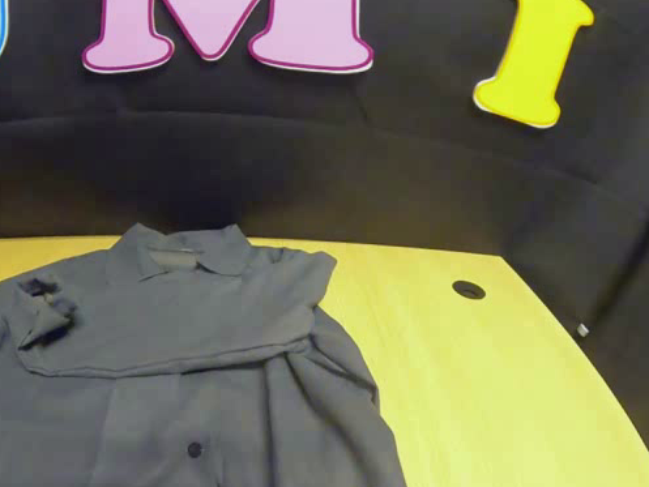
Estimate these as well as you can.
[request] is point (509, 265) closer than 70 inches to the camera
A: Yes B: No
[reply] A
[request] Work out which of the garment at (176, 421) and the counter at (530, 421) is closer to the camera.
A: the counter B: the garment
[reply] B
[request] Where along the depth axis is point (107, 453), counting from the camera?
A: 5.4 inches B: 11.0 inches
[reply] B
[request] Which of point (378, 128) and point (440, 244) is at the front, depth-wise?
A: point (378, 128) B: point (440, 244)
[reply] A
